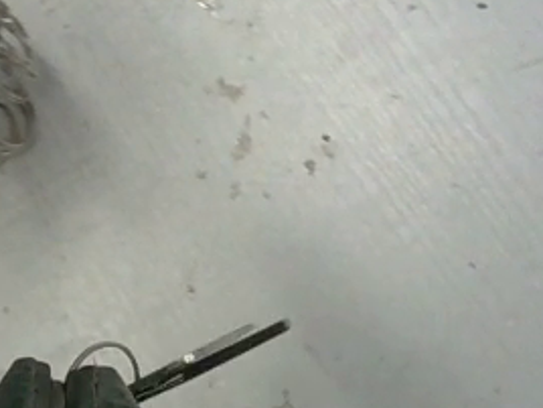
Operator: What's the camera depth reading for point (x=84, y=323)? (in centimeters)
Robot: 27.0 cm.
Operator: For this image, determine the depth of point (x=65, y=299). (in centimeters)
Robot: 27.0 cm.
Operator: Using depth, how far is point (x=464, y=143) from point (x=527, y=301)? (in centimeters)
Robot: 4.7 cm.
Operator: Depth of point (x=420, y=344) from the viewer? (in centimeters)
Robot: 26.4 cm.
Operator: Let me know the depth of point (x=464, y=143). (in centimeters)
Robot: 26.4 cm.
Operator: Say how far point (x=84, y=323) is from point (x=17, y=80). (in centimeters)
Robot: 7.9 cm.
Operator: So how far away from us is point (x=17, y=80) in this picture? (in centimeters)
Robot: 27.0 cm.
